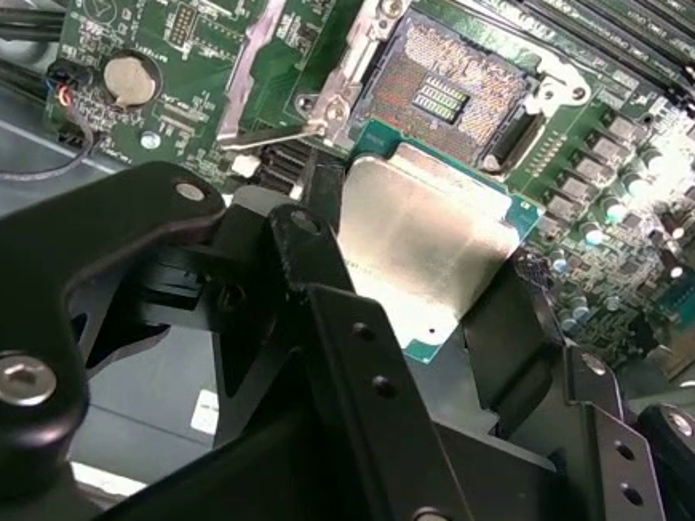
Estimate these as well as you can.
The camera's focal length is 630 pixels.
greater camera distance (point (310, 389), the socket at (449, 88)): The socket at (449, 88)
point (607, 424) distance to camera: 9.7 centimeters
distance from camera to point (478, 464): 8.6 centimeters
